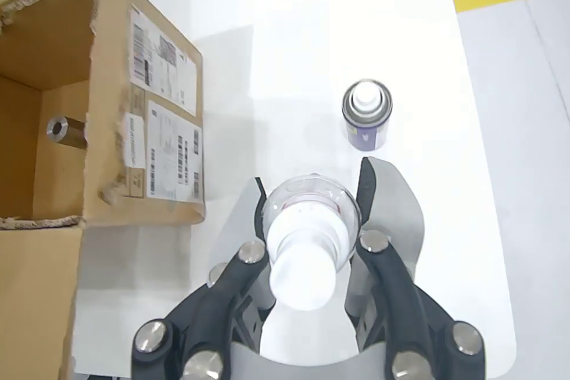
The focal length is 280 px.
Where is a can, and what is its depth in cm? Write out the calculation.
Pixel: (366, 100)
Edges: (343, 115), (390, 115)
Size in the image = 390 - 343 = 47 px
Real size ~ 4.2 cm
Distance from the camera = focal length * real size / size in the image = 280 * 4.2 / 47 = 25.0 cm
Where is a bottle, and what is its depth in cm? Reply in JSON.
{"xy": [309, 215], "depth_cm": 9.3}
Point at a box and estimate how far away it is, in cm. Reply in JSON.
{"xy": [52, 13], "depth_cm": 27.7}
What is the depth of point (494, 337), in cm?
28.2
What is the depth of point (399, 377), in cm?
5.6
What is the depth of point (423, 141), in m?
0.322
